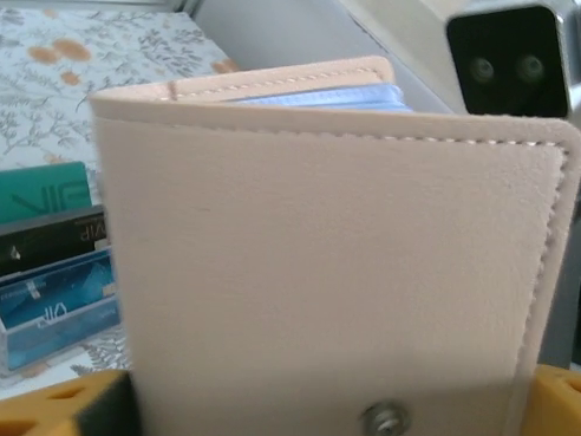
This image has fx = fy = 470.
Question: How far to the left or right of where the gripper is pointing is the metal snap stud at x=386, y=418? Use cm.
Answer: 1.1 cm to the right

